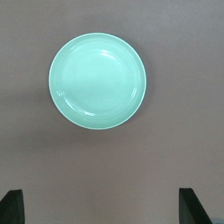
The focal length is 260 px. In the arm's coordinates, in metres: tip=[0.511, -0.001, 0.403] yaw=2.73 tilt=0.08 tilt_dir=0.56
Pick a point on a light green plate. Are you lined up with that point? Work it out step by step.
Light green plate: pixel (97, 80)
Where the gripper would land: (119, 92)
Gap right in the picture ≈ -0.047 m
Gap up in the picture ≈ 0.024 m
Picture right, in the arm's axes = (cos(yaw), sin(yaw)) = (cos(2.73), sin(2.73)) = (-0.916, 0.400)
Picture up, in the arm's axes = (-sin(yaw), cos(yaw)) = (-0.400, -0.916)
Move = gap right × picture right + gap up × picture up = -0.047 × (-0.916, 0.400) + 0.024 × (-0.400, -0.916) = (0.033, -0.041) m
Target = tip + move = (0.511, -0.001) + (0.033, -0.041) = (0.544, -0.042) m
Length of the move = √(0.033² + (-0.041)²) = 0.053 m
Lined up (within 0.02 m)? 0.053 ≥ 0.02, so no
